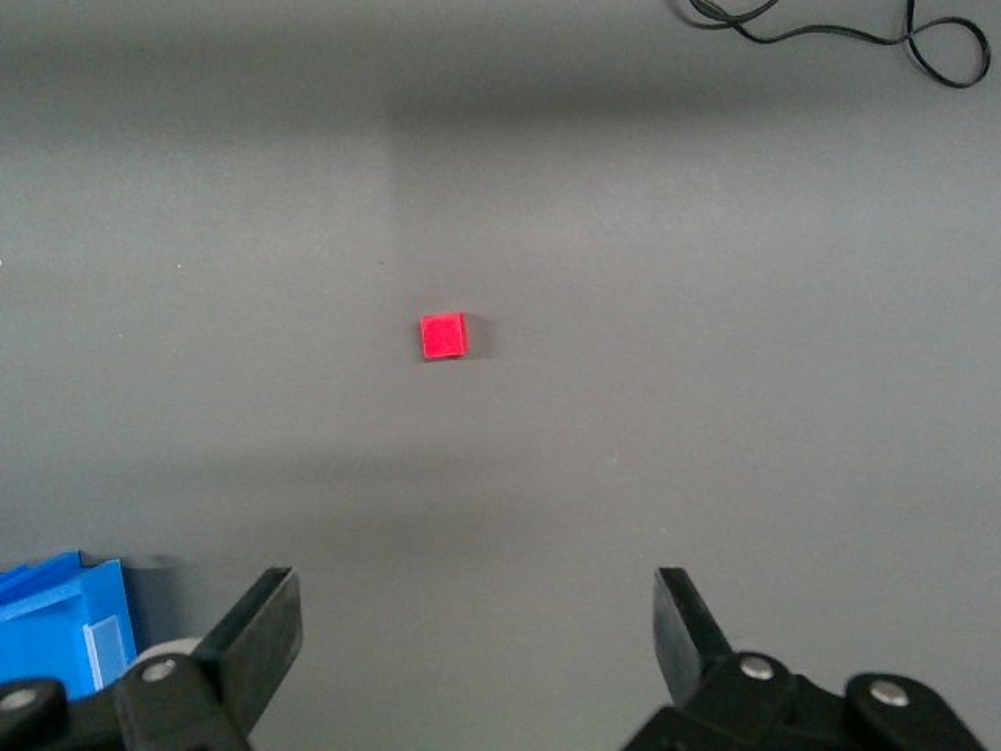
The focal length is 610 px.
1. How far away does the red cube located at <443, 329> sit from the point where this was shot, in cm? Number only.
53.7
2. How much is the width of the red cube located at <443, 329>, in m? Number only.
0.038
